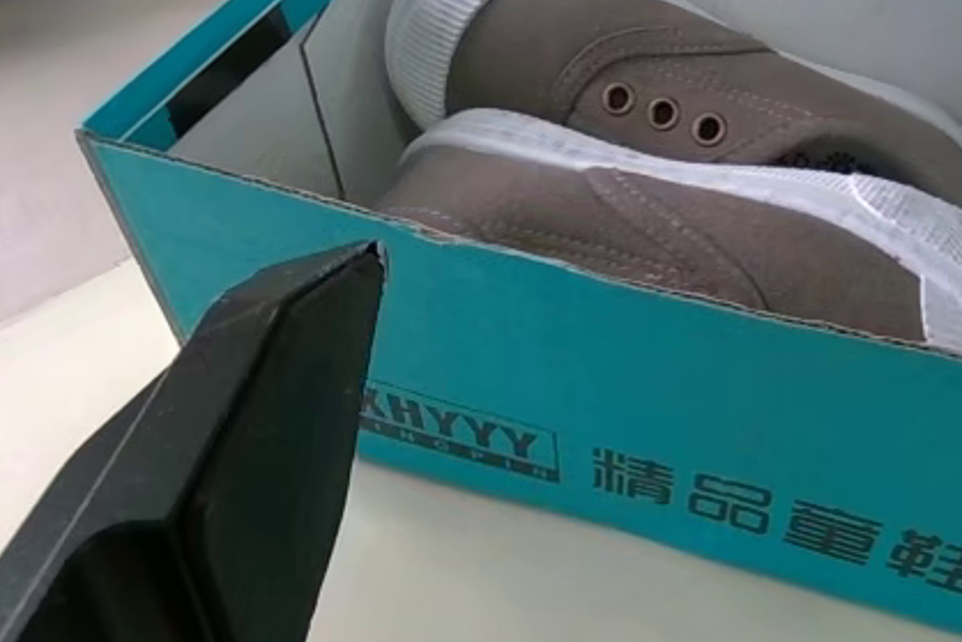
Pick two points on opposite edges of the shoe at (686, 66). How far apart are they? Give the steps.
Physical size ~ 14.2 cm
Endpoints: (390, 23), (923, 101)
Size in the image = sqrt((923 - 390)**2 + (101 - 23)**2) = 539 px
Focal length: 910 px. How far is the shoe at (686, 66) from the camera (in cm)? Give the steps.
Depth = focal length * physical size / size in the image = 910 * 14.2 / 539 = 24.0 cm
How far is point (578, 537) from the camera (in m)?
0.200
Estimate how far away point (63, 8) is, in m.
0.363
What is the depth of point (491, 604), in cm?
19.0
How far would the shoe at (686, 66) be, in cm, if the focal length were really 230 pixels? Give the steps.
Depth = focal length * physical size / size in the image = 230 * 14.2 / 539 = 6.1 cm
